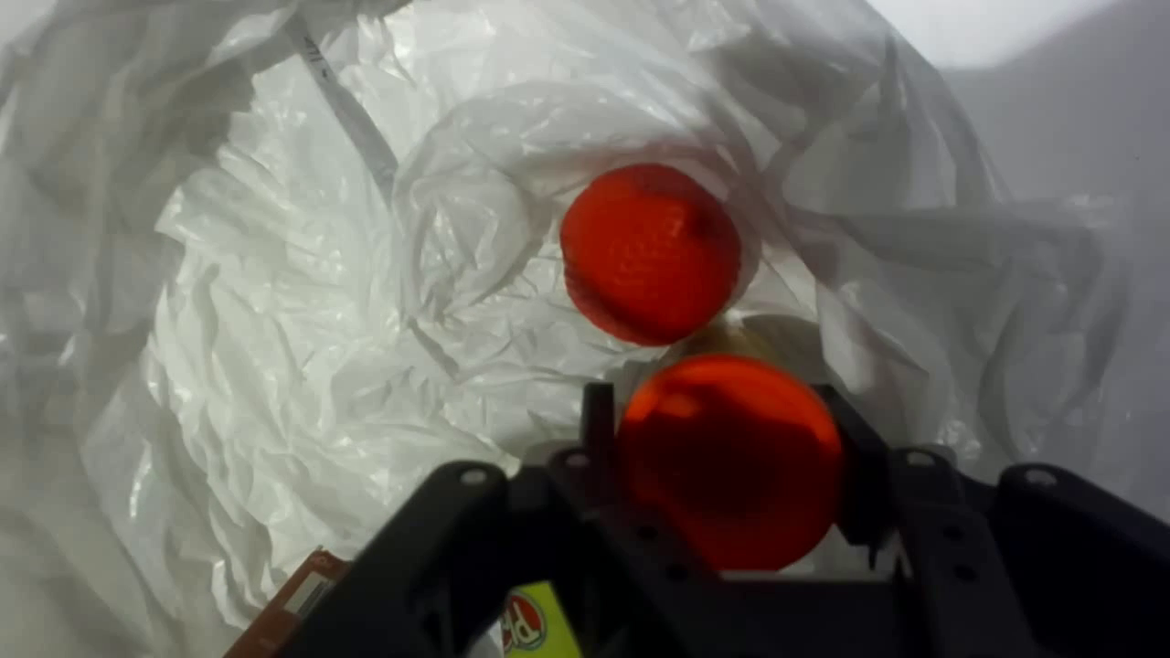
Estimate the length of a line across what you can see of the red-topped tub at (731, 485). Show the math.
True size ≈ 5.1 cm
Edge pixels: (647, 381), (827, 532)
Apparent size = √((827 - 647)² + (532 - 381)²) = 235 px
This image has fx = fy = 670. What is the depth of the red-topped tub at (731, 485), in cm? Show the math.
Distance = focal length × true size / apparent size = 670 × 5.1 / 235 = 14.5 cm
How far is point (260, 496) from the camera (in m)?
0.223
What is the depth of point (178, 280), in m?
0.202
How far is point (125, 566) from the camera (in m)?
0.202
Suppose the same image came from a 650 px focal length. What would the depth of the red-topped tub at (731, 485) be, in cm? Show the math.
Distance = focal length × true size / apparent size = 650 × 5.1 / 235 = 14.1 cm
